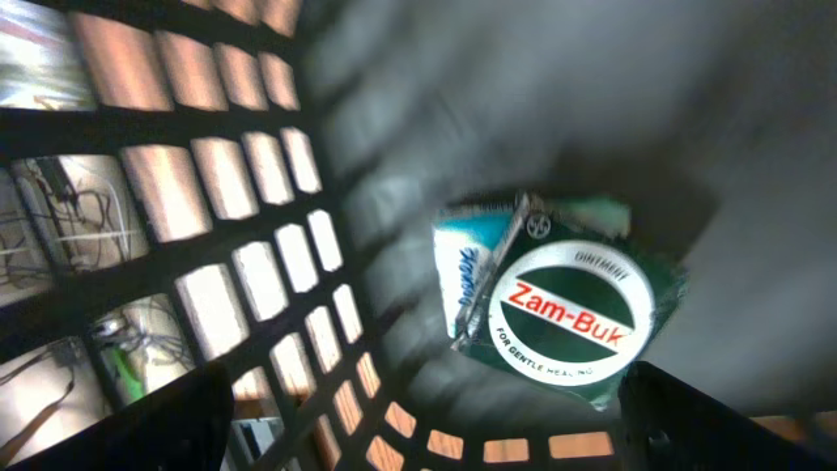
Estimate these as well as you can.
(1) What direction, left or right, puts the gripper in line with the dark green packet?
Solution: Right.
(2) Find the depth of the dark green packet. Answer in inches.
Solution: About 5.8 inches.
